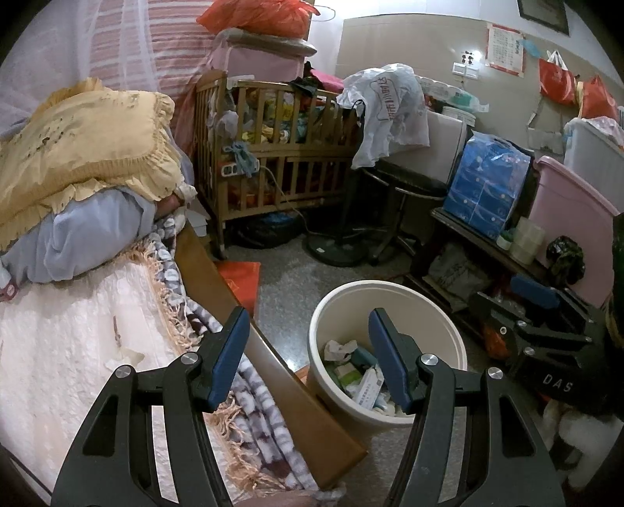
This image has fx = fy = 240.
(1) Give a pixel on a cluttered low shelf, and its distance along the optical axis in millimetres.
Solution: (507,249), 671 mm
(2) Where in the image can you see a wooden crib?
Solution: (273,148)
